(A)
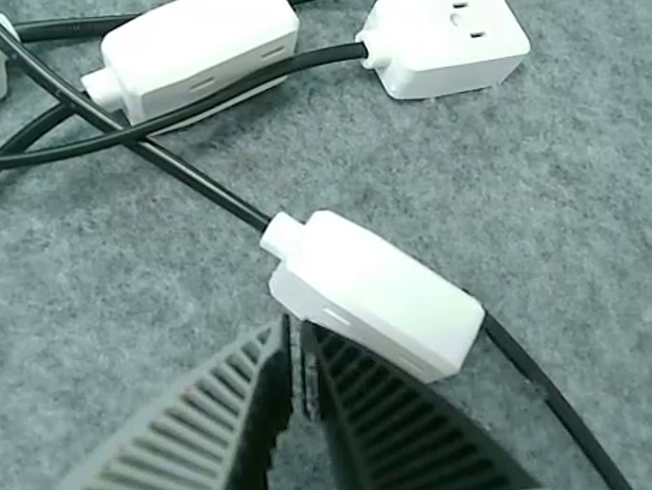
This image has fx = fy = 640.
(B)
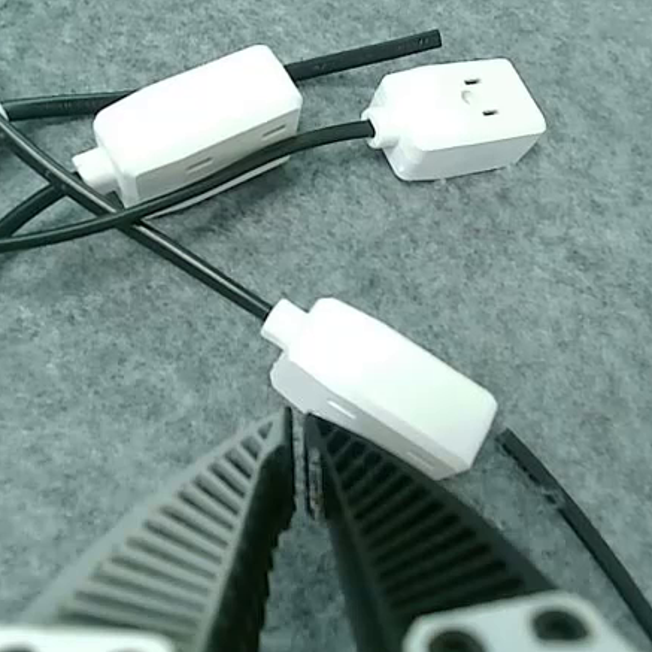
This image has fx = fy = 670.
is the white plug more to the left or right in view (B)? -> right
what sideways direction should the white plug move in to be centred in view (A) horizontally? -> left
